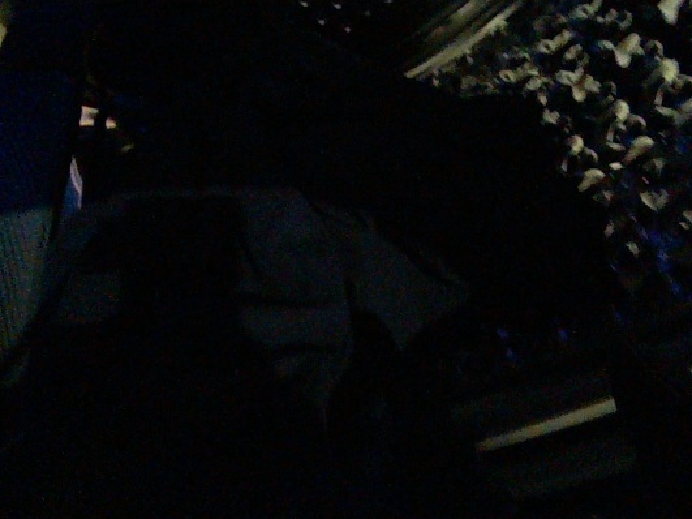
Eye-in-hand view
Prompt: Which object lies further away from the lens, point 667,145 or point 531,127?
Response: Point 531,127

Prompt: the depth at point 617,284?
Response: About 26.3 centimetres

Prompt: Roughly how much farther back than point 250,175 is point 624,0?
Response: About 7.2 centimetres

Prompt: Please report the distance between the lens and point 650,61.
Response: About 29.5 centimetres

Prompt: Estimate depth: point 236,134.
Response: About 27.7 centimetres

